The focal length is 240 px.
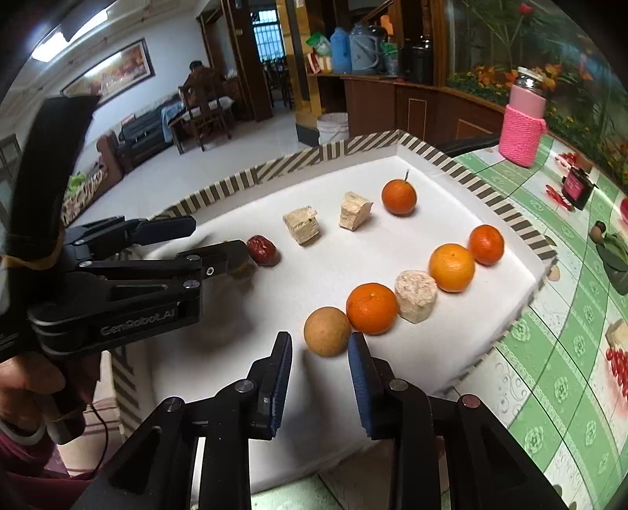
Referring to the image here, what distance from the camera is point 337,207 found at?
0.21 m

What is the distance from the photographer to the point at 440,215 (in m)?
0.20

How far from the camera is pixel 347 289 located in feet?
0.54

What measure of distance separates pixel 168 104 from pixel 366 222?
434.1cm

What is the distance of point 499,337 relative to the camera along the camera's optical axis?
4.00 inches

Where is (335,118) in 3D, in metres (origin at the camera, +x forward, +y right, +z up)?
(1.558, 0.153, 1.232)

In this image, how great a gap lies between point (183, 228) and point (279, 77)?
421.7 centimetres

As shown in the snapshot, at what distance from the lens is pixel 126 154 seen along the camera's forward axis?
263.3 cm

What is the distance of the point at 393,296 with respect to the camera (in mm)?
134

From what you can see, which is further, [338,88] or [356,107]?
[338,88]

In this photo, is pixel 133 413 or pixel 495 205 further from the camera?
pixel 495 205

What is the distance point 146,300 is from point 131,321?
0.01 meters

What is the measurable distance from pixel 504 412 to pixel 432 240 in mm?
145

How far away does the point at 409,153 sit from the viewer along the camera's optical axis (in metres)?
0.24

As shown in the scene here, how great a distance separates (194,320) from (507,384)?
0.623ft

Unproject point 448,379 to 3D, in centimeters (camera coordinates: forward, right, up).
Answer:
(12.1, 8.0, -6.0)

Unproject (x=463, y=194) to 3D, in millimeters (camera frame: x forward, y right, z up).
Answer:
(200, 148, 85)

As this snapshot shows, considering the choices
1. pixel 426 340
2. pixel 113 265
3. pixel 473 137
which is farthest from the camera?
pixel 473 137

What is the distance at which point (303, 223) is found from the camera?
0.571 ft

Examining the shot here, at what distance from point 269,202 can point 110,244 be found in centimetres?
14.9

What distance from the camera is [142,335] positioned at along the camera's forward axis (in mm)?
79

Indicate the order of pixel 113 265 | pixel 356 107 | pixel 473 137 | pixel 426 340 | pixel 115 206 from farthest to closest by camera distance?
pixel 115 206
pixel 356 107
pixel 473 137
pixel 426 340
pixel 113 265

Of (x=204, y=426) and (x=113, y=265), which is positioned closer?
(x=204, y=426)
